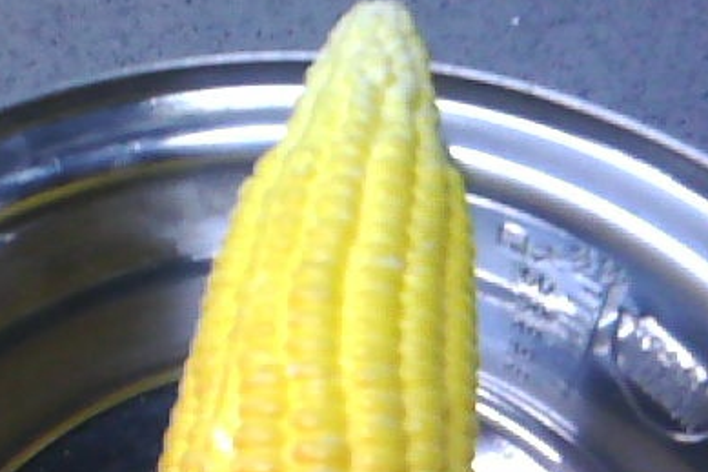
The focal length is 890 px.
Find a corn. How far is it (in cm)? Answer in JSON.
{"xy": [323, 427], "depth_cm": 10.2}
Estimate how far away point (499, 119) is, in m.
0.180
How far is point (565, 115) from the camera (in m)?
0.176
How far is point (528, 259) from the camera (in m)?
0.186
